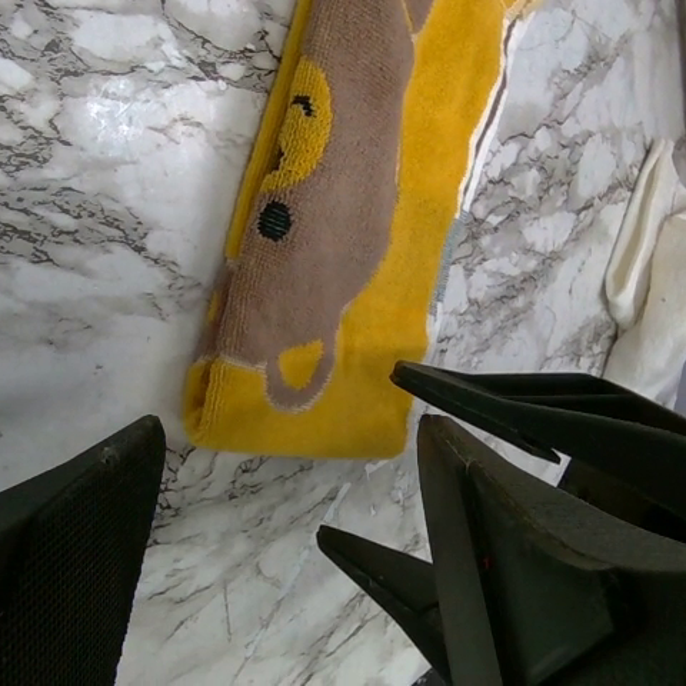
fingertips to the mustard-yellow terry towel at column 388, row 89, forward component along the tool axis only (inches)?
5.2
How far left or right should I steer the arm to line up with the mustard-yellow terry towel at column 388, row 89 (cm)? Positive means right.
3.3
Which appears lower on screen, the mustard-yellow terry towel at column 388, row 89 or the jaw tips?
the jaw tips
